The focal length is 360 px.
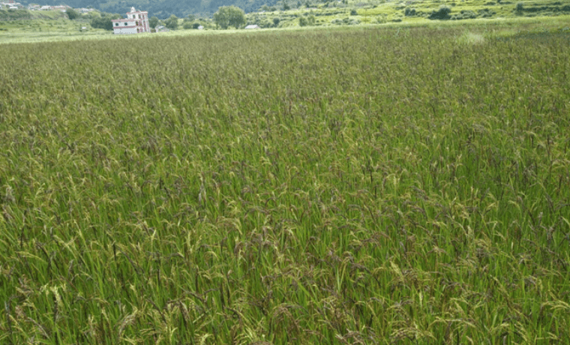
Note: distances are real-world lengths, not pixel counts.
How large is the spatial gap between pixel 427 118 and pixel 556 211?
310 cm

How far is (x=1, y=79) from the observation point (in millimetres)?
12828

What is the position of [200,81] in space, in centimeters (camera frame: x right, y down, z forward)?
(-261, -282, 1111)

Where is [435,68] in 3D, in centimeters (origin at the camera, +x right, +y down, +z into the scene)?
(448, -310, 1071)

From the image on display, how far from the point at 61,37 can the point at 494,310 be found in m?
62.5

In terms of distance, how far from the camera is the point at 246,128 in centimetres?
629

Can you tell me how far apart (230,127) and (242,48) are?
55.2 ft

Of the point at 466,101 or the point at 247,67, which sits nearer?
the point at 466,101

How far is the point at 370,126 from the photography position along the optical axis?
611cm

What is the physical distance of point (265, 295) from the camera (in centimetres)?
239

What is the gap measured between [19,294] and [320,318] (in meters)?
2.18

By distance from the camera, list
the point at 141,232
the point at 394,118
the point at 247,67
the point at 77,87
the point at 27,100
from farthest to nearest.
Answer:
the point at 247,67
the point at 77,87
the point at 27,100
the point at 394,118
the point at 141,232

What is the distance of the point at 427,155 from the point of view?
482 cm

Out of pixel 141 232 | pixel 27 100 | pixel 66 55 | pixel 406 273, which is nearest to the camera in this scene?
pixel 406 273

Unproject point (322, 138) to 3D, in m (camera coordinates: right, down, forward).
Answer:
(0.57, -0.53, 5.56)

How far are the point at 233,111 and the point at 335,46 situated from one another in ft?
44.7

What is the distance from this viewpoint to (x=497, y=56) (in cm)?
1223

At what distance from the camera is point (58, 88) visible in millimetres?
10648

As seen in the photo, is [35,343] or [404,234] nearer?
[35,343]

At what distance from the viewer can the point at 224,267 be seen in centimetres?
273

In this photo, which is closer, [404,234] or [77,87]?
[404,234]

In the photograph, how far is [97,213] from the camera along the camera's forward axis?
3.56 m

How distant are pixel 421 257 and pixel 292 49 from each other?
59.2ft
